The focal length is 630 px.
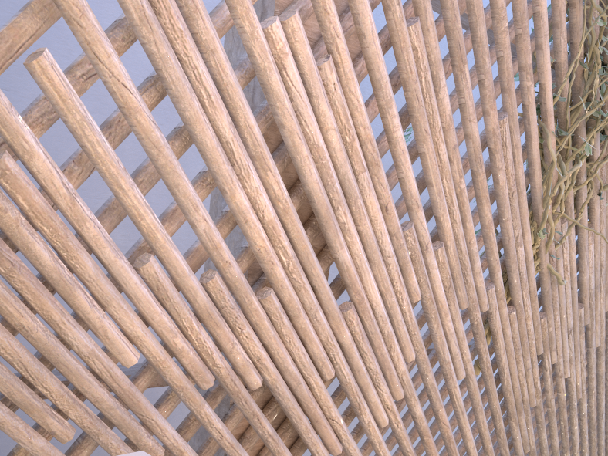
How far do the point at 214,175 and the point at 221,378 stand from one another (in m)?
0.34

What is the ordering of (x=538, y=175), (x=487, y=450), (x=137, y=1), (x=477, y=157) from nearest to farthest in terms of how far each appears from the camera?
(x=137, y=1), (x=477, y=157), (x=538, y=175), (x=487, y=450)

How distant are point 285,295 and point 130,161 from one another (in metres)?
1.61

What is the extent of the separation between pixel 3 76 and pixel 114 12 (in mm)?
463

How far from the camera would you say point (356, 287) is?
55.0 inches

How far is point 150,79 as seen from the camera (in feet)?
3.54

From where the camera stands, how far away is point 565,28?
6.03ft

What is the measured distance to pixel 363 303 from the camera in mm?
1423

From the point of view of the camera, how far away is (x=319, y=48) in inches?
52.2

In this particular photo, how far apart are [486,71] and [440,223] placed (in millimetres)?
312

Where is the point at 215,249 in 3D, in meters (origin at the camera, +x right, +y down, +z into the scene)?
(-0.15, 0.03, 1.11)

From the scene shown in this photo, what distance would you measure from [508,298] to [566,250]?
296 mm

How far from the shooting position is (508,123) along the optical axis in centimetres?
172

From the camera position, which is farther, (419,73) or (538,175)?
(538,175)

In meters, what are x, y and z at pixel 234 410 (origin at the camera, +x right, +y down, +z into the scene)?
(-0.14, 0.35, 1.27)

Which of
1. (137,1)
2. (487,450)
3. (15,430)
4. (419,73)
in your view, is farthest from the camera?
(487,450)

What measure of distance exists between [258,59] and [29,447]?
0.68m

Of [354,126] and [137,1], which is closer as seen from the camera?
[137,1]

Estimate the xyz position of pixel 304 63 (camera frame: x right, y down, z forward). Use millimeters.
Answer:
(-1, -246, 1214)

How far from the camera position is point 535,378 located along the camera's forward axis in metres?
2.22

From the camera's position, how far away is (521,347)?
2.10 m

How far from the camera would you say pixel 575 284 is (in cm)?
227
